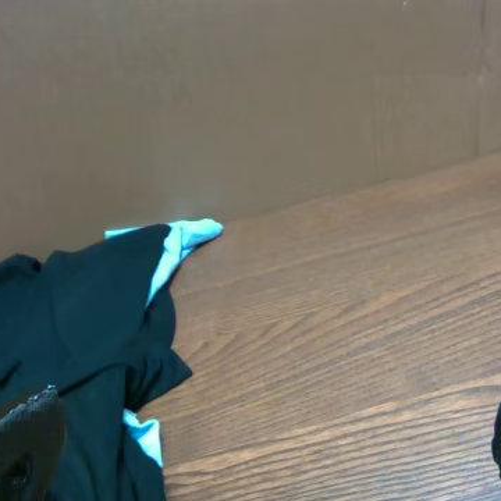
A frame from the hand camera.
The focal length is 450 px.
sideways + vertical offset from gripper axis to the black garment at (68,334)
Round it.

8 inches to the left, then 7 inches down

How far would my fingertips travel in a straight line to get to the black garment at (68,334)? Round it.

approx 15 inches

